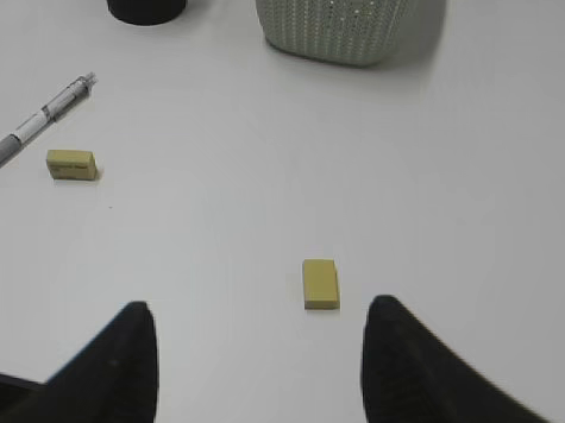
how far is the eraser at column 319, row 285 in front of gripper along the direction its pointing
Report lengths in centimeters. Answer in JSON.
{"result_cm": 22.6}
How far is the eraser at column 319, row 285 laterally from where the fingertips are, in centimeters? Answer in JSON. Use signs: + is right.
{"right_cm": 4.0}
